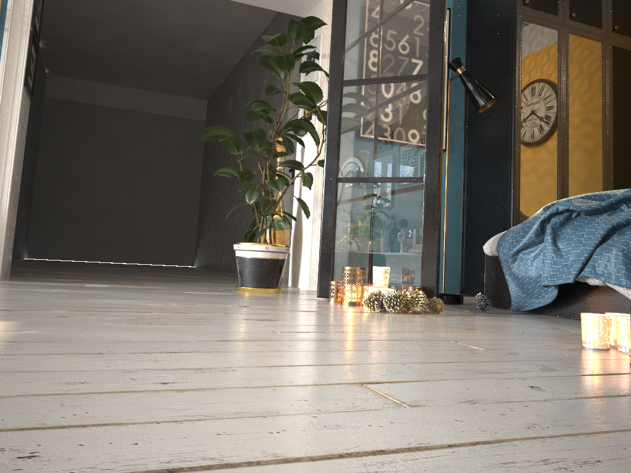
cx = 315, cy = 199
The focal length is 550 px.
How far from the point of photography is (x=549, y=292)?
8.60 feet

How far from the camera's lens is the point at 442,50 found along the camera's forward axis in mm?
2877

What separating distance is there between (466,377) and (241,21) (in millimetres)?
6104

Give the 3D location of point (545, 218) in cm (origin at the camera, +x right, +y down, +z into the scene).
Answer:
(111, 9, 264)

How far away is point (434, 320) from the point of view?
2140 mm

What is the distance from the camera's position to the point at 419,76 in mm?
2913

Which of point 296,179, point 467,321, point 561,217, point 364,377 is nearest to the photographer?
point 364,377

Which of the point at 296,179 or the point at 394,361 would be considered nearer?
the point at 394,361

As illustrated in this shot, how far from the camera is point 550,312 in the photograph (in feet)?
8.82

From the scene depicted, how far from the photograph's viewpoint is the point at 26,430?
0.60 meters

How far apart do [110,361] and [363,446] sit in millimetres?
590

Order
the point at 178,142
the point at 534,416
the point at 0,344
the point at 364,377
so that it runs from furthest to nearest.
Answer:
the point at 178,142
the point at 0,344
the point at 364,377
the point at 534,416

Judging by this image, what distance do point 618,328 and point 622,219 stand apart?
1076mm

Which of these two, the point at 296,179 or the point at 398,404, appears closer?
the point at 398,404

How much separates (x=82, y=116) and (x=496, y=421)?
372 inches

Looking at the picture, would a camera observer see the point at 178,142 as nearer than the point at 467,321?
No

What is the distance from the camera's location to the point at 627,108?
4.52 metres

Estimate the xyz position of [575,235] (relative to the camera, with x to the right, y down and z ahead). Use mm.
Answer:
(1197, 167, 2507)

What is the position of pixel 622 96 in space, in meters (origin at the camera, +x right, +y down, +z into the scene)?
(2.54, -0.85, 4.51)

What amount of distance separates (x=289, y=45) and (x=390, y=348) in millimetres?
4789

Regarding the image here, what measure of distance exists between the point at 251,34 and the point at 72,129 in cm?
396

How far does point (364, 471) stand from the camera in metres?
0.54

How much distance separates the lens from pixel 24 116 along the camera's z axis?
11.5ft
